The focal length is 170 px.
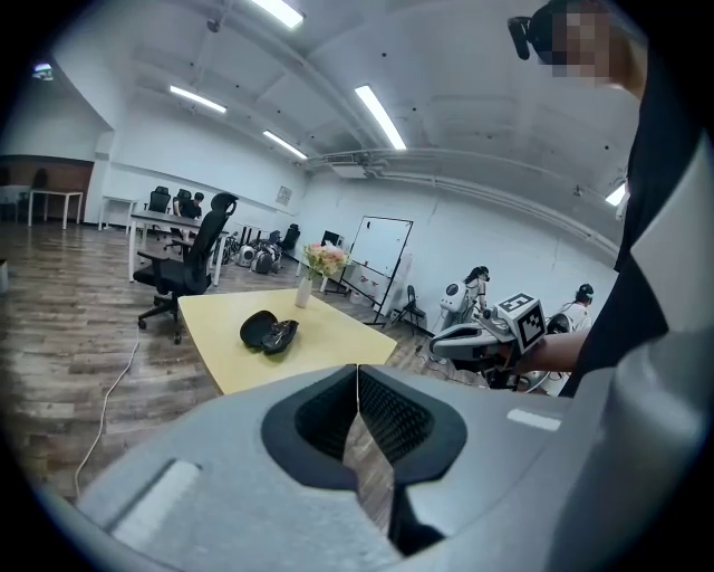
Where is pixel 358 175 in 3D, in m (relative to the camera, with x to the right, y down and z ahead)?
(0.074, -2.768, 3.940)

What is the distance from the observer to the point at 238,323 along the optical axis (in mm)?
451

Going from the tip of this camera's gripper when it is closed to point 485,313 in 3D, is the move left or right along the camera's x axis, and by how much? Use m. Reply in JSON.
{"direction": "right", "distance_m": 0.232}

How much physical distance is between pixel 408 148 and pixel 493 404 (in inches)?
130.70

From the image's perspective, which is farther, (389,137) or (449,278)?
(449,278)

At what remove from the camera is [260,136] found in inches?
134.04

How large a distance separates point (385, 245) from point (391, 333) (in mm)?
1457

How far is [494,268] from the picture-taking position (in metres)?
2.508

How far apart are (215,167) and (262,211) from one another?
1.900 metres

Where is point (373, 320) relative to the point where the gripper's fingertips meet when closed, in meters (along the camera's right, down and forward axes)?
(0.309, 0.635, 2.903)

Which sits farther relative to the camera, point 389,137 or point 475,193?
point 475,193

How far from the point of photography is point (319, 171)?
5.201 meters

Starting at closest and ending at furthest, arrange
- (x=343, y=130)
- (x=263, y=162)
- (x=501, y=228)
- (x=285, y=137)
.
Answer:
(x=501, y=228)
(x=343, y=130)
(x=285, y=137)
(x=263, y=162)

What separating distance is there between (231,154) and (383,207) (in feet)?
14.140

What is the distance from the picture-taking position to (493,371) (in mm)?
219

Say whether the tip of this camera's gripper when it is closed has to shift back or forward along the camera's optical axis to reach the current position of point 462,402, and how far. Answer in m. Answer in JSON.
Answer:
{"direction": "back", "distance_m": 0.057}

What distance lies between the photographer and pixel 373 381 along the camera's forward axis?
88mm

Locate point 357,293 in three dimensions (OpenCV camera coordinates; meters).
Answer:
(0.037, 0.234, 3.609)

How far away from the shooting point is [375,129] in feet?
8.840

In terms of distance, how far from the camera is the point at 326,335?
0.580 metres

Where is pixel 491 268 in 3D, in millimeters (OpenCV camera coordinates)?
(2439, -248, 2541)

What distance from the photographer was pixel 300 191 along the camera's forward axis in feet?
17.749

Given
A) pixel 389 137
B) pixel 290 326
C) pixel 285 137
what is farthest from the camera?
pixel 285 137

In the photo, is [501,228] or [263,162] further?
[263,162]

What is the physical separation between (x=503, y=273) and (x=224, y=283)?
4.613 meters

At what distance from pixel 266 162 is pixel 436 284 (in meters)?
5.676

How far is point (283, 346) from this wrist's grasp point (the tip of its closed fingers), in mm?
368
